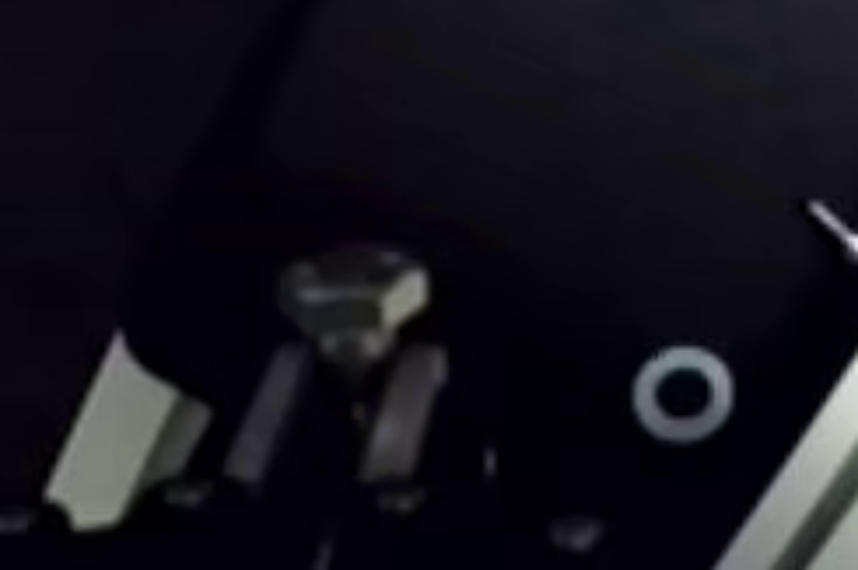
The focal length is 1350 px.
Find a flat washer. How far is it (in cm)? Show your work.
Pixel: (684, 393)
Opposite edges: (632, 396), (733, 396)
Span in the image = 733 - 632 = 101 px
Physical span ~ 2.4 cm
Depth = focal length * physical span / span in the image = 1350 * 2.4 / 101 = 32.1 cm
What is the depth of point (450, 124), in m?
0.30
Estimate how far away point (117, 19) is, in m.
1.23
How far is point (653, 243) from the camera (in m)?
0.31
